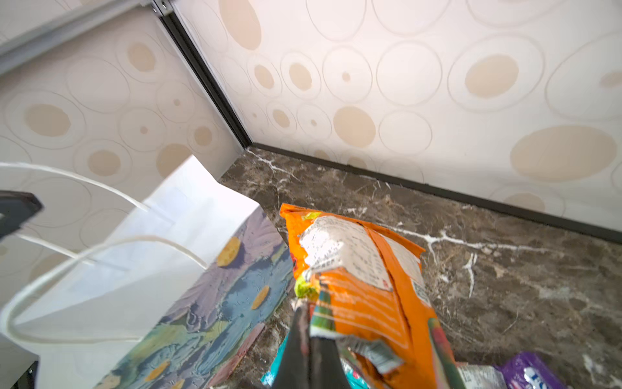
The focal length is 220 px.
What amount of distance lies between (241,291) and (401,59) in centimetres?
39.3

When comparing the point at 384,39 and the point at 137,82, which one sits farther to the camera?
the point at 137,82

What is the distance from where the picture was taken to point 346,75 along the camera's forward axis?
0.42 m

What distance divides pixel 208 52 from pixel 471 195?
2.323 ft

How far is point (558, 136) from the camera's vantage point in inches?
12.14

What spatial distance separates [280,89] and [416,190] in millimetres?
387

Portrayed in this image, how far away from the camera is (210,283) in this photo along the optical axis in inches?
7.98

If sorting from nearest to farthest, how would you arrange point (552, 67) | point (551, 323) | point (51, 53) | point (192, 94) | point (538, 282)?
point (552, 67)
point (551, 323)
point (538, 282)
point (51, 53)
point (192, 94)

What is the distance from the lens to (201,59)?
23.51 inches

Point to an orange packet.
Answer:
(363, 279)

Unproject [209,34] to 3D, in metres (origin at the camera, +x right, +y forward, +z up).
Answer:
(-0.241, 0.521, 0.355)

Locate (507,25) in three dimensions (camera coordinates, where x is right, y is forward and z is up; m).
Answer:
(0.235, 0.258, 0.186)

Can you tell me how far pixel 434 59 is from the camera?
32.3 cm

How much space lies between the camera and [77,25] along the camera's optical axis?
40.8 centimetres

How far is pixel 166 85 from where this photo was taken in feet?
1.88

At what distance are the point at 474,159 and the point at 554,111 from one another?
0.397ft

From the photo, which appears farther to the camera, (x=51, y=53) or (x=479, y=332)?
(x=51, y=53)

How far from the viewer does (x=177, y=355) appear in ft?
0.69
